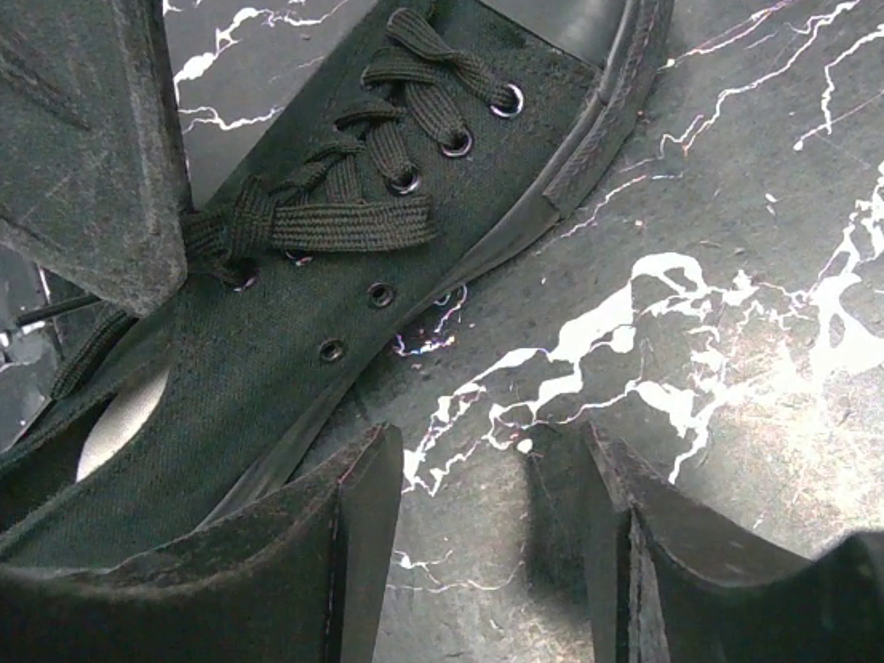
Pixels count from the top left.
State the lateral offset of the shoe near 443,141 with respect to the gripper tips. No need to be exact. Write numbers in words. Eleven millimetres to the left
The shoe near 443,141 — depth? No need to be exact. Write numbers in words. One hundred seventy-six millimetres
